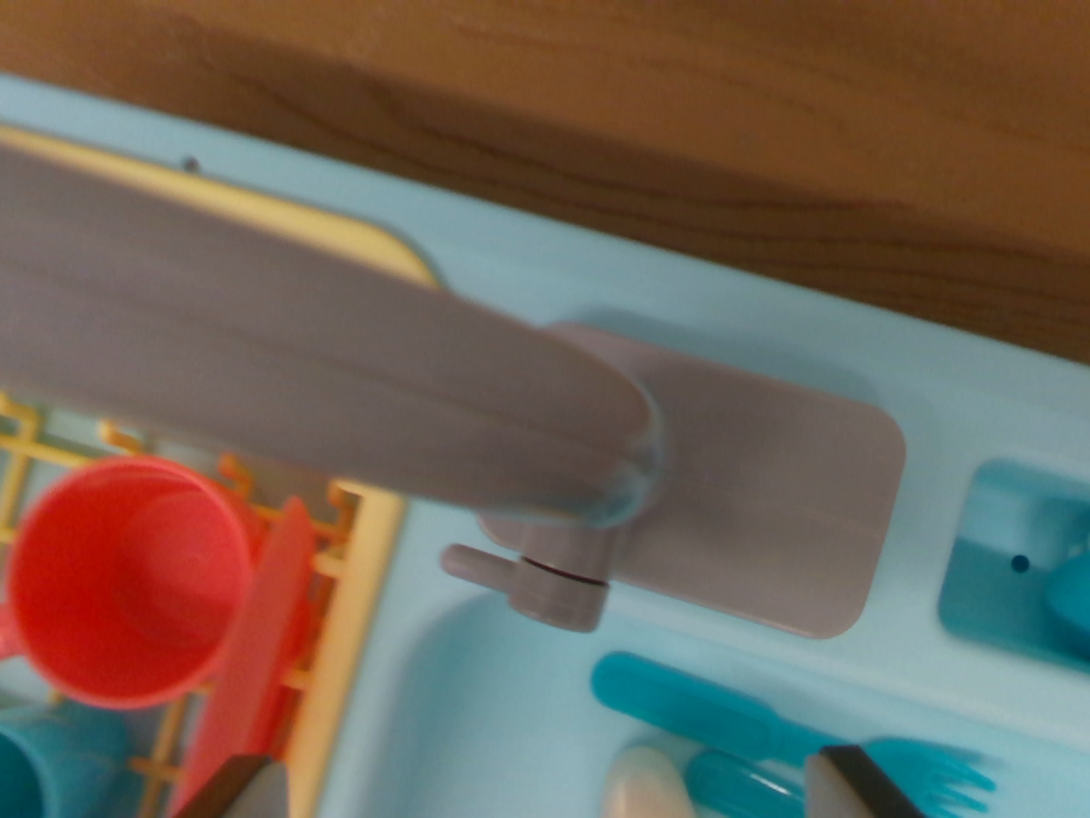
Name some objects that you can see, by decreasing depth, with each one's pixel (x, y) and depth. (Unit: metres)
1. blue toy sink: [462, 704], 0.289 m
2. red cup: [128, 578], 0.285 m
3. blue fork: [934, 776], 0.281 m
4. blue cup: [60, 760], 0.243 m
5. yellow dish rack: [351, 561], 0.227 m
6. gray toy faucet: [596, 457], 0.098 m

